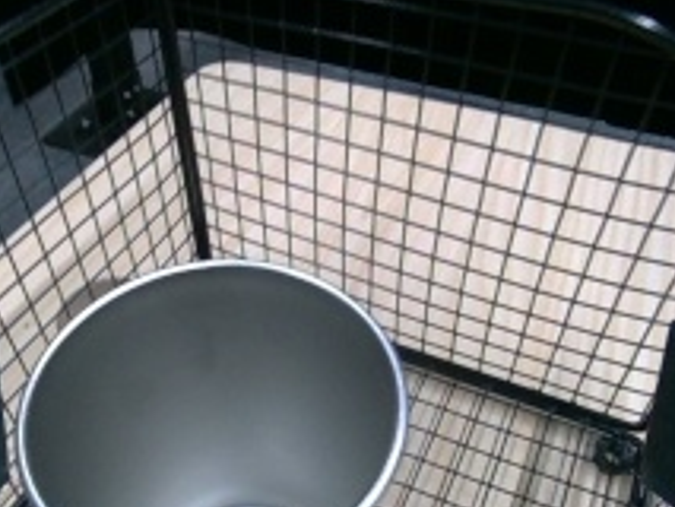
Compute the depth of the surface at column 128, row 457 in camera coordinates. 194 millimetres
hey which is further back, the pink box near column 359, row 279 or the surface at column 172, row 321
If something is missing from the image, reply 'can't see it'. can't see it
